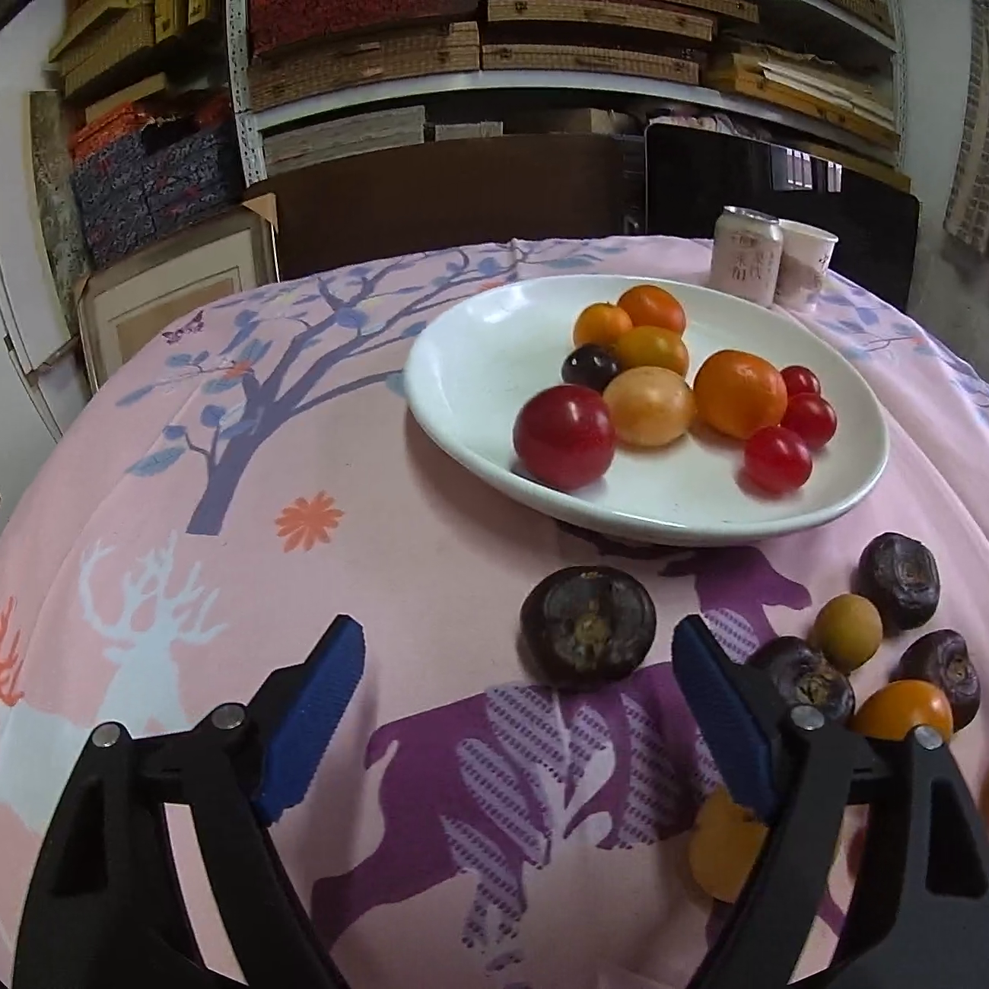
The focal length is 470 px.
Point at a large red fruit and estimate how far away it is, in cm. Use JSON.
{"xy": [563, 430], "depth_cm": 16.9}
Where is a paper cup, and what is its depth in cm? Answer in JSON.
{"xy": [809, 249], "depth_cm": 32.4}
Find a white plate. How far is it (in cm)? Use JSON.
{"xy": [491, 351], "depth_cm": 26.6}
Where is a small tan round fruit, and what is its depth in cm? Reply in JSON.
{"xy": [847, 633], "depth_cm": 12.0}
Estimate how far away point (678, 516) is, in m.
0.18
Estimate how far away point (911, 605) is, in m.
0.13
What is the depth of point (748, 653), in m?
0.14
